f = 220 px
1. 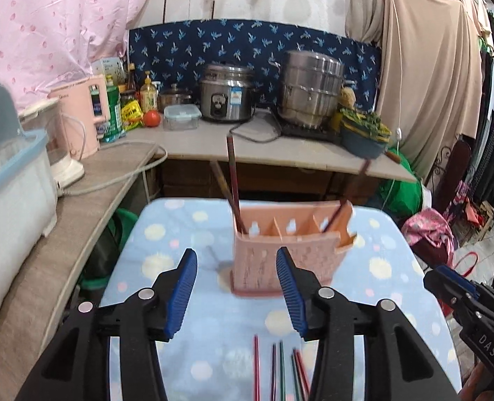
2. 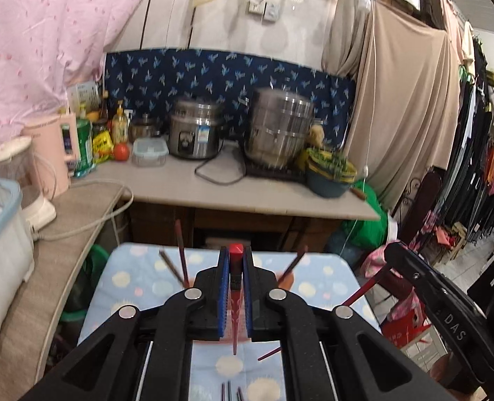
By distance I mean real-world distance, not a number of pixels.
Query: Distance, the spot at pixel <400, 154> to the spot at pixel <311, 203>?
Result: My estimate is 85.1 centimetres.
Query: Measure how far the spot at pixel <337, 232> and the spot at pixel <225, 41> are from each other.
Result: Just about 124.3 centimetres.
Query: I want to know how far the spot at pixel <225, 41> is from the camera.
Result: The camera is 96.0 centimetres from the spot at pixel <225, 41>.
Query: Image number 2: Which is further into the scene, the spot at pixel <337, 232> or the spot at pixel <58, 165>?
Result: The spot at pixel <337, 232> is the farther one.
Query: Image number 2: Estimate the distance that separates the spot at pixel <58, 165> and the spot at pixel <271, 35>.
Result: My estimate is 122.9 centimetres.
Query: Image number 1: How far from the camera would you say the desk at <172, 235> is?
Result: Its depth is about 42.5 centimetres.
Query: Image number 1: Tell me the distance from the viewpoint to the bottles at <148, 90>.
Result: I'd say 85.5 centimetres.
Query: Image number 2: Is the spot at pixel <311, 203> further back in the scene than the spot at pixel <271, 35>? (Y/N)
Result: N
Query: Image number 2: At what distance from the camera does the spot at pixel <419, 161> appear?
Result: 108.0 centimetres, roughly.
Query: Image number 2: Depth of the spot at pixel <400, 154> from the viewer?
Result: Estimated at 110.9 centimetres.
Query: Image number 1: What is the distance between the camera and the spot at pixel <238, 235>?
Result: About 25.2 centimetres from the camera.
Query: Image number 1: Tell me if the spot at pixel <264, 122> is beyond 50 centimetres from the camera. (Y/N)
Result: Y
